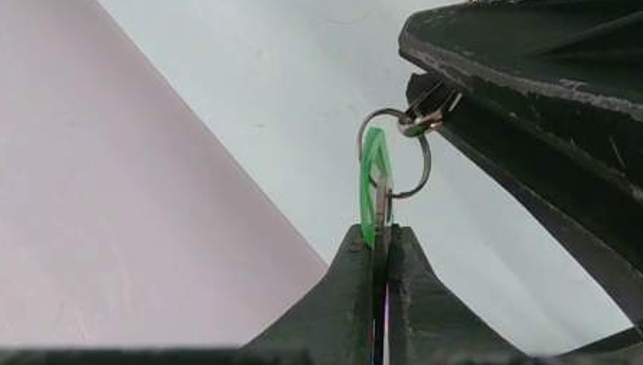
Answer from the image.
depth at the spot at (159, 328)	0.629 m.
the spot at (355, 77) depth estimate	0.498 m.
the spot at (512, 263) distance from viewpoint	0.487 m.
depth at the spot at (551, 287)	0.473 m.
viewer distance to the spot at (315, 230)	0.640 m.
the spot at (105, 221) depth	0.655 m.
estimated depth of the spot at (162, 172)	0.705 m.
